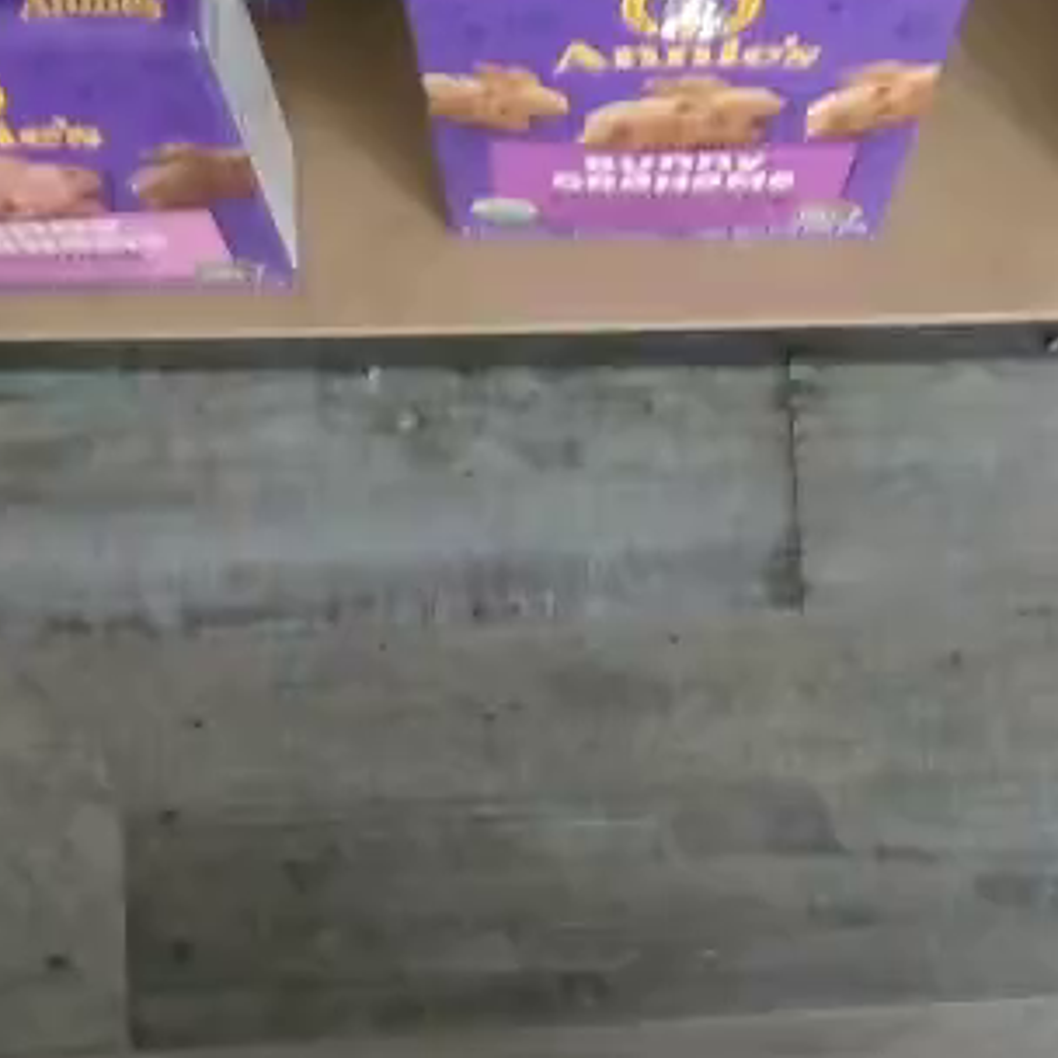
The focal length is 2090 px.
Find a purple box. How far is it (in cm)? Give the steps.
Pixel: (652, 64)
Endpoints: (422, 64), (941, 64)
Span in pixels = 941 - 422 = 519 px
True span ~ 13.6 cm
Distance = focal length * true span / span in pixels = 2090 * 13.6 / 519 = 54.8 cm
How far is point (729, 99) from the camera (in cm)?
57.1
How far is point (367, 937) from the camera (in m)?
0.73
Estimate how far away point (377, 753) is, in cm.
73.4
